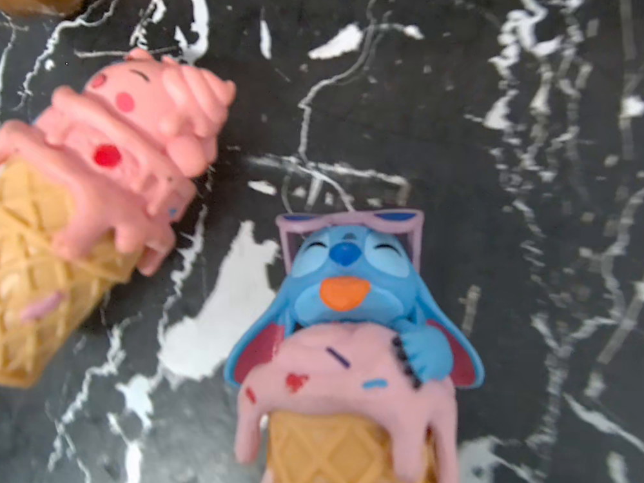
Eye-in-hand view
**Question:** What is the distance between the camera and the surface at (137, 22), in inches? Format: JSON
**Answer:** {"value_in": 5}

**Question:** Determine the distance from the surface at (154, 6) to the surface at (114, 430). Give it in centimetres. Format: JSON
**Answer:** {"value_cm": 11}

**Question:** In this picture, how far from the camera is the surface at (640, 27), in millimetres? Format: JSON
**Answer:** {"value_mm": 117}

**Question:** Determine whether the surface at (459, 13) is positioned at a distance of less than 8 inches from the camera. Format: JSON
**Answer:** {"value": true}

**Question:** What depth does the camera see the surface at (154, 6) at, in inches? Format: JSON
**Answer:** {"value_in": 5}

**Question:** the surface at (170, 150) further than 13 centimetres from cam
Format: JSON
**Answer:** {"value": false}

